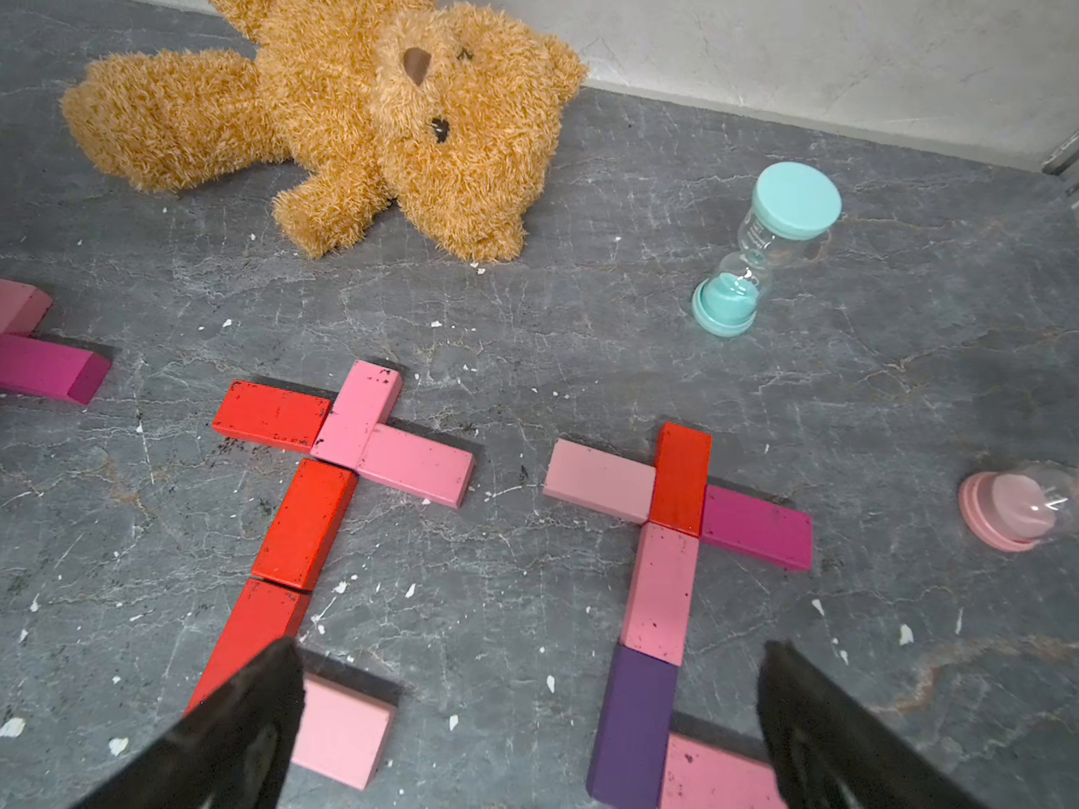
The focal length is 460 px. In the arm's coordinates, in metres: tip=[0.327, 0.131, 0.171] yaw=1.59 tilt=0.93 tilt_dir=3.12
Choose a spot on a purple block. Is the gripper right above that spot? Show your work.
Purple block: pixel (627, 764)
Spot straight below the gripper: (523, 653)
Gap right in the picture ≈ 0.048 m
Gap up in the picture ≈ -0.041 m
Picture right, in the arm's axes = (cos(yaw), sin(yaw)) = (cos(1.59), sin(1.59)) = (-0.019, 1.000)
Picture up, in the arm's axes = (-sin(yaw), cos(yaw)) = (-1.000, -0.019)
Move = gap right · picture right + gap up · picture up = 0.048 · (-0.019, 1.000) + (-0.041) · (-1.000, -0.019) = (0.040, 0.049) m
Target = tip + move = (0.327, 0.131) + (0.040, 0.049) = (0.367, 0.180) m
Distance to move = √(0.040² + 0.049²) = 0.063 m
Lined up (within 0.02 m)? 0.063 ≥ 0.02, so no
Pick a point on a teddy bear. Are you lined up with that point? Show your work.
Teddy bear: pixel (412, 99)
Spot straight below the gripper: (523, 653)
Gap right in the picture ≈ -0.070 m
Gap up in the picture ≈ 0.260 m
Picture right, in the arm's axes = (cos(yaw), sin(yaw)) = (cos(1.59), sin(1.59)) = (-0.019, 1.000)
Picture up, in the arm's axes = (-sin(yaw), cos(yaw)) = (-1.000, -0.019)
Move = gap right · picture right + gap up · picture up = -0.070 · (-0.019, 1.000) + 0.260 · (-1.000, -0.019) = (-0.259, -0.075) m
Target = tip + move = (0.327, 0.131) + (-0.259, -0.075) = (0.068, 0.056) m
Distance to move = √((-0.259)² + (-0.075)²) = 0.270 m
Lined up (within 0.02 m)? 0.270 ≥ 0.02, so no
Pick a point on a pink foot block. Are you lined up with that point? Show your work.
Pink foot block: pixel (604, 481)
Spot straight below the gripper: (523, 653)
Gap right in the picture ≈ 0.044 m
Gap up in the picture ≈ 0.081 m
Picture right, in the arm's axes = (cos(yaw), sin(yaw)) = (cos(1.59), sin(1.59)) = (-0.019, 1.000)
Picture up, in the arm's axes = (-sin(yaw), cos(yaw)) = (-1.000, -0.019)
Move = gap right · picture right + gap up · picture up = 0.044 · (-0.019, 1.000) + 0.081 · (-1.000, -0.019) = (-0.082, 0.042) m
Target = tip + move = (0.327, 0.131) + (-0.082, 0.042) = (0.245, 0.173) m
Distance to move = √((-0.082)² + 0.042²) = 0.092 m
Lined up (within 0.02 m)? 0.092 ≥ 0.02, so no
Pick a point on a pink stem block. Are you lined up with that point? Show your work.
Pink stem block: pixel (24, 365)
Spot straight below the gripper: (523, 653)
Gap right in the picture ≈ -0.300 m
Gap up in the picture ≈ 0.140 m
Picture right, in the arm's axes = (cos(yaw), sin(yaw)) = (cos(1.59), sin(1.59)) = (-0.019, 1.000)
Picture up, in the arm's axes = (-sin(yaw), cos(yaw)) = (-1.000, -0.019)
Move = gap right · picture right + gap up · picture up = -0.300 · (-0.019, 1.000) + 0.140 · (-1.000, -0.019) = (-0.134, -0.303) m
Target = tip + move = (0.327, 0.131) + (-0.134, -0.303) = (0.193, -0.172) m
Distance to move = √((-0.134)² + (-0.303)²) = 0.331 m
Lined up (within 0.02 m)? 0.331 ≥ 0.02, so no
